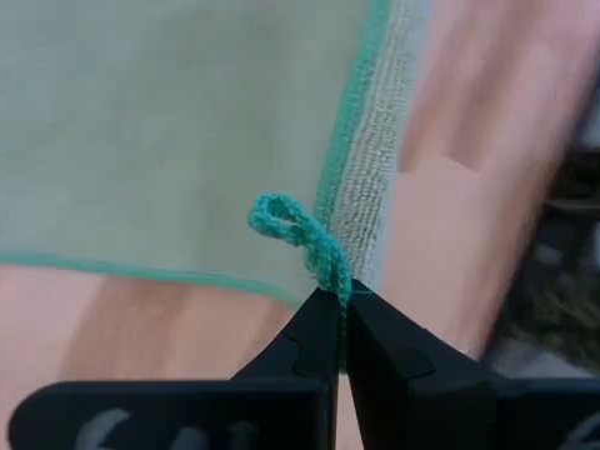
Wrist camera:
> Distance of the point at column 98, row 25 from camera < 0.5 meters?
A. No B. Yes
B
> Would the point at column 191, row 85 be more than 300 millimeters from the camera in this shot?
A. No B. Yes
A
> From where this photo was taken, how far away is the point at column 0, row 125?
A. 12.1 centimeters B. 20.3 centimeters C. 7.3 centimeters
B
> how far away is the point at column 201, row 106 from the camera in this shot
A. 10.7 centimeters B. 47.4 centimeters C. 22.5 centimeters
C
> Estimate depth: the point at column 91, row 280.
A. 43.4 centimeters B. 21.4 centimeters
B
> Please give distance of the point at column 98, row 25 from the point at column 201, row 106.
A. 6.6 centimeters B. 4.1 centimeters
A
